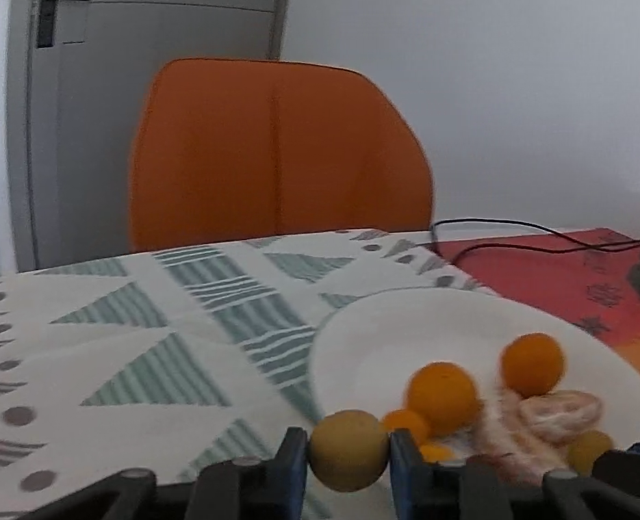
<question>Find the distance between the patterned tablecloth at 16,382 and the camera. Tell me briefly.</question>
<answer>242 mm.</answer>
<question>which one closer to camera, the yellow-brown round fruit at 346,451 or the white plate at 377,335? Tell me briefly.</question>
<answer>The yellow-brown round fruit is in front.</answer>
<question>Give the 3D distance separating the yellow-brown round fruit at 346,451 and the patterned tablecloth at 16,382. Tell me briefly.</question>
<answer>Around 211 mm.</answer>
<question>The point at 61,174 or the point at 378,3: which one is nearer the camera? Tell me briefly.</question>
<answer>the point at 378,3</answer>
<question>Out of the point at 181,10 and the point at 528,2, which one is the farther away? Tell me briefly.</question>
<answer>The point at 181,10 is more distant.</answer>
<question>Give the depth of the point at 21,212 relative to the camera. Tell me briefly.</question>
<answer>1357 mm.</answer>
